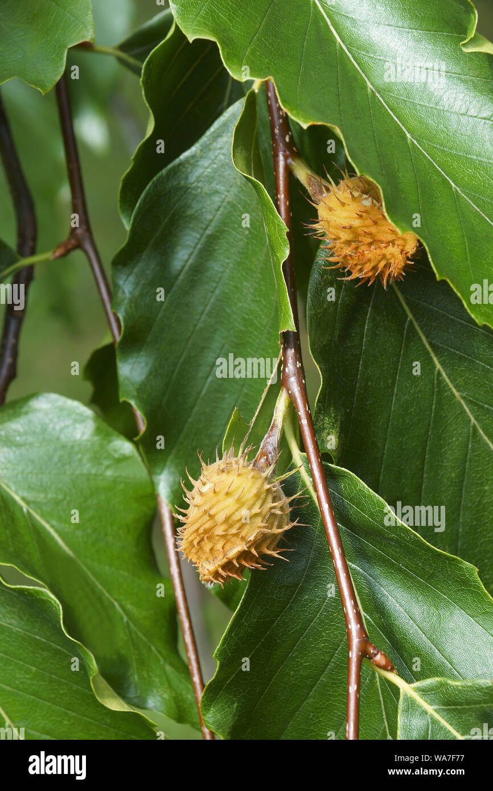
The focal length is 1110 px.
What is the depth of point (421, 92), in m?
0.185
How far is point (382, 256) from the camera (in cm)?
18.8
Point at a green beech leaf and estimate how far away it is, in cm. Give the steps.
Location: (198, 304)
Edge pixels: (176, 504), (233, 105)
Size in the image = √((233 − 176)² + (504 − 105)²) = 403 px
True size ≈ 8.3 cm
Distance = focal length × true size ÷ size in the image = 1110 × 8.3 ÷ 403 = 22.9 cm
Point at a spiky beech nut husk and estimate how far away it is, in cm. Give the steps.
Location: (233, 518)
Edge pixels: (211, 581), (253, 464)
Size in the image = √((253 − 211)² + (581 − 464)²) = 124 px
True size ≈ 2.1 cm
Distance = focal length × true size ÷ size in the image = 1110 × 2.1 ÷ 124 = 18.8 cm
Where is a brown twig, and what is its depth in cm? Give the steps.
Location: (114, 324)
Edge pixels: (62, 77), (209, 736)
Size in the image = √((209 − 62)² + (736 − 77)²) = 675 px
True size ≈ 15.3 cm
Distance = focal length × true size ÷ size in the image = 1110 × 15.3 ÷ 675 = 25.2 cm
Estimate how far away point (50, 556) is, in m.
0.232
